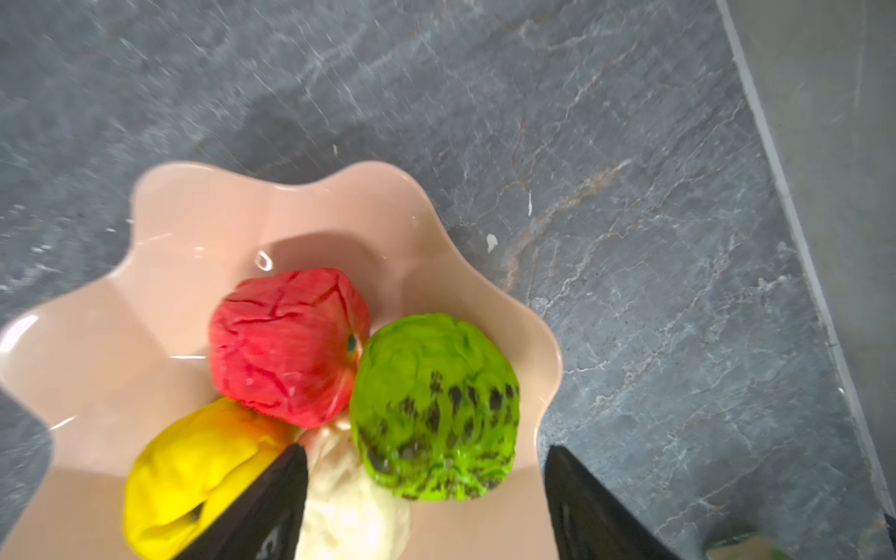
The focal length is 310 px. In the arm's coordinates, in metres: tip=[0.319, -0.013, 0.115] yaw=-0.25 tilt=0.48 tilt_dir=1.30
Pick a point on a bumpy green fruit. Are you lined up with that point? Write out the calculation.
Bumpy green fruit: pixel (434, 409)
Going straight down, the gripper lands at: (434, 438)
Error right in the image ≈ 0.000 m
Error up in the image ≈ 0.008 m
Image right, in the arm's axes = (cos(yaw), sin(yaw)) = (cos(-0.25), sin(-0.25)) = (0.969, -0.247)
Image up, in the arm's axes = (-sin(yaw), cos(yaw)) = (0.247, 0.969)
Move = error right × image right + error up × image up = 0.000 × (0.969, -0.247) + 0.008 × (0.247, 0.969) = (0.002, 0.008) m
Target = tip + move = (0.319, -0.013) + (0.002, 0.008) = (0.321, -0.005) m
Length of the move = √(0.002² + 0.008²) = 0.008 m
Lined up (within 0.02 m)? 0.008 < 0.02, so yes
